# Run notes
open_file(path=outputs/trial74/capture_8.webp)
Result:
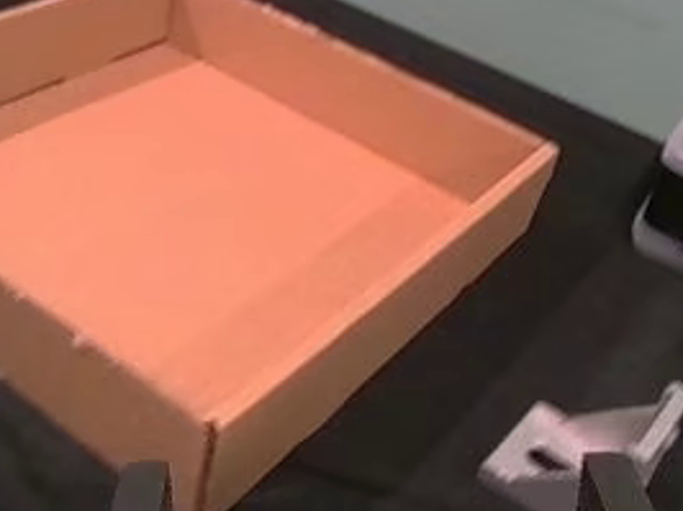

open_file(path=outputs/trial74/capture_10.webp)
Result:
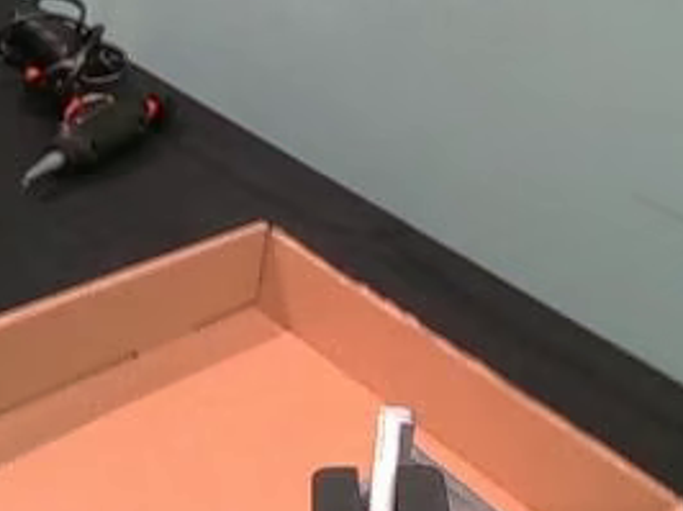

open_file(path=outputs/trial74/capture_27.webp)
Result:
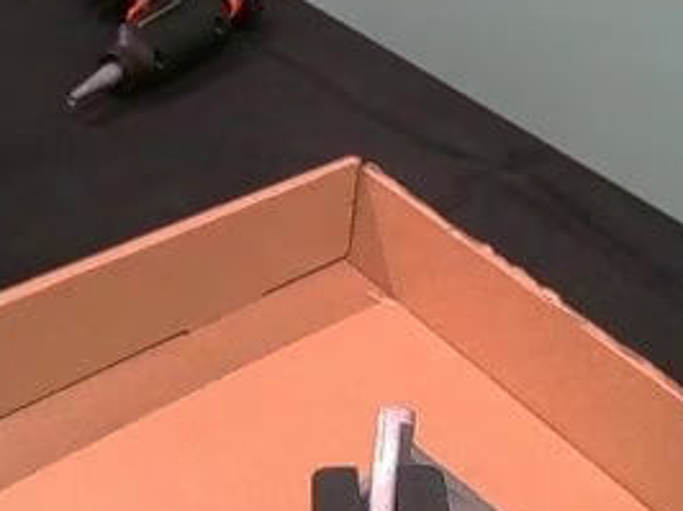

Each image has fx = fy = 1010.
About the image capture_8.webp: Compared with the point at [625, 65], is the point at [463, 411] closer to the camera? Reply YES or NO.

YES

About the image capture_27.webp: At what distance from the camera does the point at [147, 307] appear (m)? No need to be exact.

0.30 metres

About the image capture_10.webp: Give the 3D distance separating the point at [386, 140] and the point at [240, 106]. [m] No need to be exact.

0.19 metres

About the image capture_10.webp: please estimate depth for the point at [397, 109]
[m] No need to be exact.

0.89 metres

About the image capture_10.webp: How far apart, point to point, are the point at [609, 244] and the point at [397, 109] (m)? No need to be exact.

0.22 metres

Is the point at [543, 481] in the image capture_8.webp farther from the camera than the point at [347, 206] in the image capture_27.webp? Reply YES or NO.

NO

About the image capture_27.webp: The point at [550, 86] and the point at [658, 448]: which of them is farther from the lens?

the point at [550, 86]

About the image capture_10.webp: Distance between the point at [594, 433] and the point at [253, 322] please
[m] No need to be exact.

0.15 metres

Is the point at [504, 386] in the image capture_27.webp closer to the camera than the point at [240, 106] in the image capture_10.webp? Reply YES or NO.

YES

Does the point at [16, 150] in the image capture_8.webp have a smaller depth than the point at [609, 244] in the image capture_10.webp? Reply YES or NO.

YES

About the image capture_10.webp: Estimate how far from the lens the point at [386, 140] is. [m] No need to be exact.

0.91 metres

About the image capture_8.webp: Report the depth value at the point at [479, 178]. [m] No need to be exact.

0.41 metres

